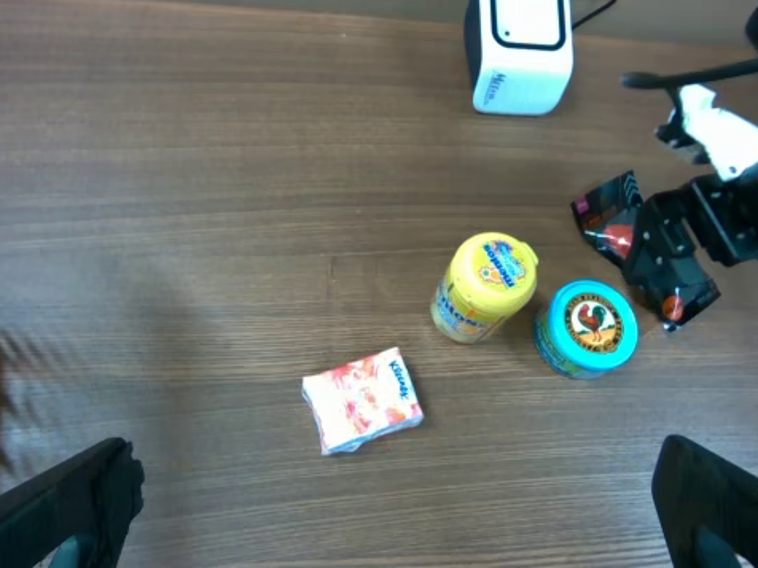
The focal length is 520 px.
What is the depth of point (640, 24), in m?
0.590
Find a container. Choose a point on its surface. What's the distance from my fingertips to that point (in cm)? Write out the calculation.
Where the fingertips would meet: at (392, 465), depth ≈ 9.5 cm
Container: at (489, 280), depth ≈ 33.1 cm
Ahead = object depth − fingertip depth = 33.1 − 9.5 = 23.6 cm
Right of the fingertips ≈ 6.0 cm
Down from the fingertips ≈ -3.5 cm
Distance = √(ahead² + right² + down²) = √(23.6² + 6.0² + (-3.5)²) = 24.6 cm
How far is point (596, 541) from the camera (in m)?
0.366
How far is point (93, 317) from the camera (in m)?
0.374
